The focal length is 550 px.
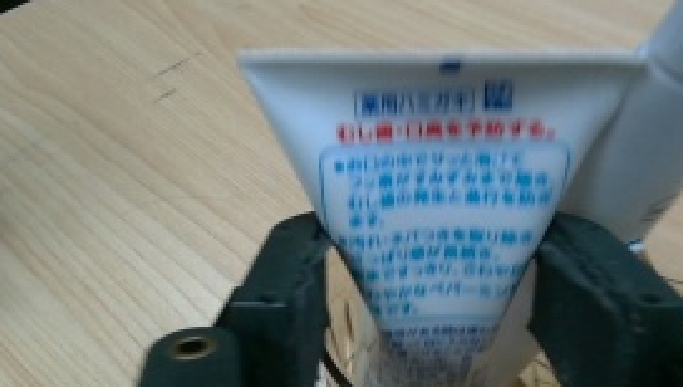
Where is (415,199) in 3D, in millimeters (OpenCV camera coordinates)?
(12, 1, 84)

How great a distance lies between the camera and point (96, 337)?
0.752ft

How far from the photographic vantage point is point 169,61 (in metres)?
0.356

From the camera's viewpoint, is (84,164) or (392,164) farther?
(84,164)

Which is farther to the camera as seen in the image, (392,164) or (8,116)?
(8,116)

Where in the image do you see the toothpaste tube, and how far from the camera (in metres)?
(445, 257), 0.088 metres

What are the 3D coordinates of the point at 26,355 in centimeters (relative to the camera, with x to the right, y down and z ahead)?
(-12.6, 6.6, 22.7)

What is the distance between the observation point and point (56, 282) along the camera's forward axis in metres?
0.249

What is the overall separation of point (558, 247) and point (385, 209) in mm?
28

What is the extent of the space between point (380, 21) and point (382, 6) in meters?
0.018

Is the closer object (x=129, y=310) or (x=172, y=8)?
(x=129, y=310)

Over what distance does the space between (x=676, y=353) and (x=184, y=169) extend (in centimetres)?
25.9

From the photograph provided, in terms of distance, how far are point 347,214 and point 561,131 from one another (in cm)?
3.5

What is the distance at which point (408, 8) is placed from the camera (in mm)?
377

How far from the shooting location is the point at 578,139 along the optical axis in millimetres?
80

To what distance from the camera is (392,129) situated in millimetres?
81

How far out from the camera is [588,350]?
0.074 m

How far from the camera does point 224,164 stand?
29.0cm
